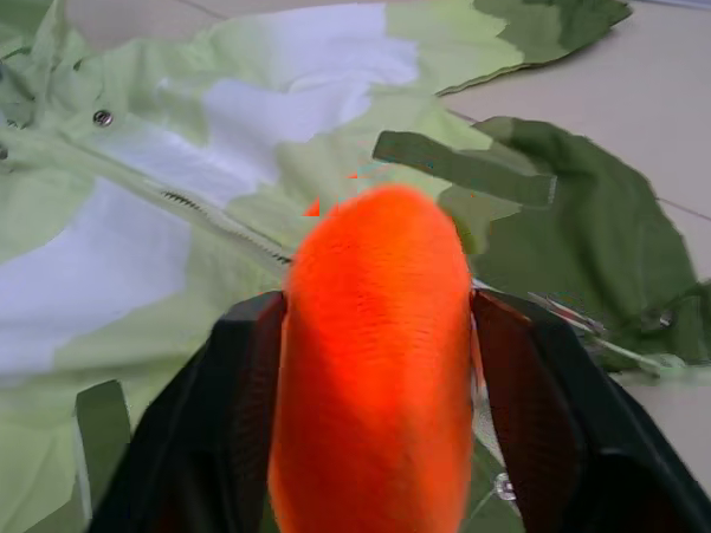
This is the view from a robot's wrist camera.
In this image, the depth of the spot at (325,375) is roughly 88 millimetres.
In this image, the depth of the spot at (573,216) is roughly 255 millimetres.
In this image, the depth of the spot at (545,223) is roughly 255 millimetres.
In this image, the depth of the spot at (385,54) is roughly 349 millimetres.
In this image, the depth of the spot at (400,210) is roughly 102 millimetres.
In this image, the depth of the spot at (387,253) is roughly 95 millimetres.
The spot at (325,375) and the spot at (400,210) are 39 millimetres apart.
Along the camera's viewing axis, the spot at (454,455) is 93 millimetres out.
